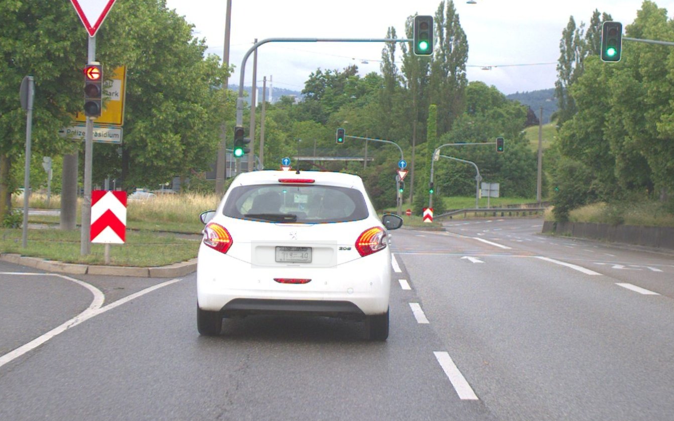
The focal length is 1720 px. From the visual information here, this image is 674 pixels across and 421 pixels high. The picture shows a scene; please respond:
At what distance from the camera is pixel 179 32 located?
180 ft

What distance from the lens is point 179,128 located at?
2146 inches

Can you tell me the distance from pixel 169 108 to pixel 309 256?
1635 inches

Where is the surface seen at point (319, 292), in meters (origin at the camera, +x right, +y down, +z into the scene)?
(-0.14, 0.65, 13.82)

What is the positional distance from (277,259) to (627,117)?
61.0 m

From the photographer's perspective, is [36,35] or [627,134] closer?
[36,35]

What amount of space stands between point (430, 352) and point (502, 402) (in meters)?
3.23

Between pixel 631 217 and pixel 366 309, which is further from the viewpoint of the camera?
pixel 631 217

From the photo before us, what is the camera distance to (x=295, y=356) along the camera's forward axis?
14.0 m

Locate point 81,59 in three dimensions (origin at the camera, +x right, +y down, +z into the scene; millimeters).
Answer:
(-6284, -3687, 42039)

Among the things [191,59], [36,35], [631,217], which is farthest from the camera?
[631,217]

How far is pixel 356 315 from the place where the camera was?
13.9m

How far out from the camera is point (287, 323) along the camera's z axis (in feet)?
47.8

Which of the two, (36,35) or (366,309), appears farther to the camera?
(36,35)

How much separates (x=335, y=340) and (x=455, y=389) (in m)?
3.07

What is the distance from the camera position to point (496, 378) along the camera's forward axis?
12.7 m

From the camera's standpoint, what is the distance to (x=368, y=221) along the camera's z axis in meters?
14.0

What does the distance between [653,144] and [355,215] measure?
52.8 m

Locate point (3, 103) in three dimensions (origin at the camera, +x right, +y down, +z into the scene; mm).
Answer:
(-7240, -2309, 37133)

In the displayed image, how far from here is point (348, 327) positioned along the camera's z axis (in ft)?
47.6

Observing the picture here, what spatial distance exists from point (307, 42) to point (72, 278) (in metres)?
23.9

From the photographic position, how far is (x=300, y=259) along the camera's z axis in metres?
13.9

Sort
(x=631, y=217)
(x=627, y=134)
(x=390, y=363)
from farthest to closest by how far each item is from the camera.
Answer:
1. (x=631, y=217)
2. (x=627, y=134)
3. (x=390, y=363)
